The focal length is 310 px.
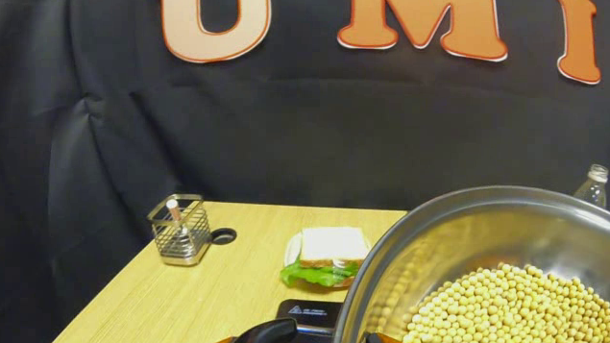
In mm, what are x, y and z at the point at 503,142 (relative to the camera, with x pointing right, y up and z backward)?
(427, 81, -561)

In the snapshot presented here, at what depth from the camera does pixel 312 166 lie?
66.2cm

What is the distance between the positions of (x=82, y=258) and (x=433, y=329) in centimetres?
82.2

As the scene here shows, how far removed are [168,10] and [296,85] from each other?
36.7 cm

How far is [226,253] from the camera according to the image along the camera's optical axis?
502mm

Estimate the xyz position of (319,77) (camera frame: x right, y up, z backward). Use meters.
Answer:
(0.029, 0.210, -0.577)

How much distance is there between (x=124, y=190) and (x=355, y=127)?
62.1 centimetres

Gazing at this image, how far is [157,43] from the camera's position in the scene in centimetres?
59.3

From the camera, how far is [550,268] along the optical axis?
17.7cm

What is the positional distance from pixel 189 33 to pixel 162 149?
344 millimetres

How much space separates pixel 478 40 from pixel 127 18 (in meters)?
0.780

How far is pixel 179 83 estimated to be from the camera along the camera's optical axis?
629mm

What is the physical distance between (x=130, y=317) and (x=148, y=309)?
3.2cm

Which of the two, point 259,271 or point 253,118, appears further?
point 253,118

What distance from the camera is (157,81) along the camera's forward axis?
636 mm

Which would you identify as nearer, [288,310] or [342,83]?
[288,310]

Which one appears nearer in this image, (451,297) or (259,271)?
(451,297)

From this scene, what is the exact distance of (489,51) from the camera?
0.492 m

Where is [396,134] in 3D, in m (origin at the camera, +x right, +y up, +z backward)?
(0.183, 0.086, -0.598)

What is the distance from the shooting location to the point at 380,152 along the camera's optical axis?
0.619m

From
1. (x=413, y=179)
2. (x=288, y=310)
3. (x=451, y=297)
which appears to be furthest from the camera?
(x=413, y=179)

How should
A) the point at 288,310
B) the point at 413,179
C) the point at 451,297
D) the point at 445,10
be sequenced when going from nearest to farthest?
the point at 451,297 → the point at 288,310 → the point at 445,10 → the point at 413,179

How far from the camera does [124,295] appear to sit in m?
0.386
